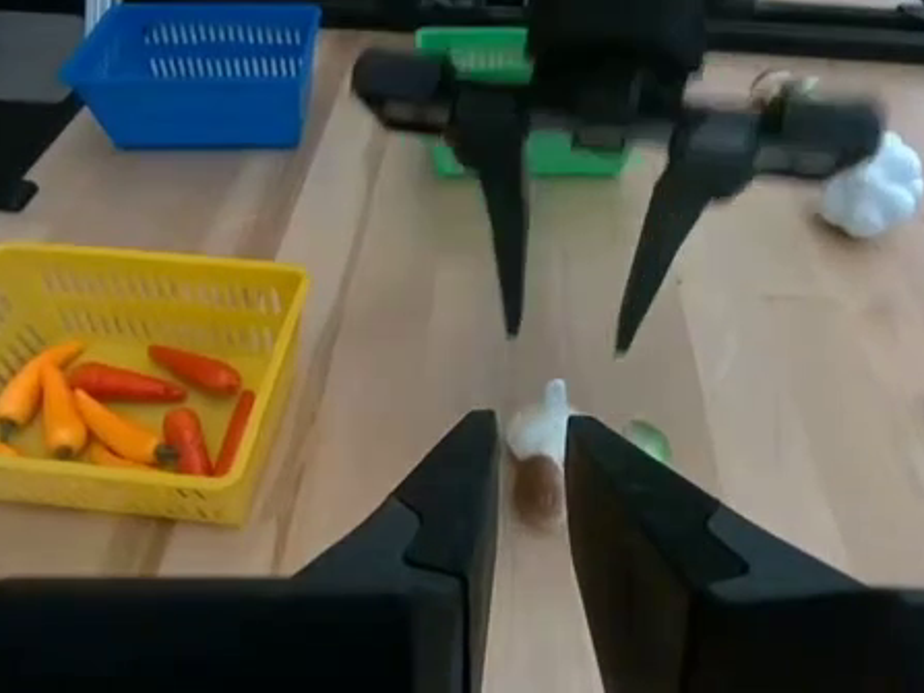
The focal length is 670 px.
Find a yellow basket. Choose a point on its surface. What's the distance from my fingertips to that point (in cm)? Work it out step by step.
Where the fingertips would meet: at (538, 438), depth: about 10.9 cm
Yellow basket: at (42, 296), depth: about 31.7 cm
Ahead = object depth - fingertip depth = 31.7 - 10.9 = 20.8 cm
Right of the fingertips: about -21.7 cm
Down from the fingertips: about -3.2 cm
Straight-line distance = sqrt(ahead^2 + right^2 + down^2) = sqrt(20.8^2 + (-21.7)^2 + (-3.2)^2) = 30.2 cm
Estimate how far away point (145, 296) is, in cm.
31.4
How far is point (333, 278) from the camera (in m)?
0.382
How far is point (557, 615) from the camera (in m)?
0.260
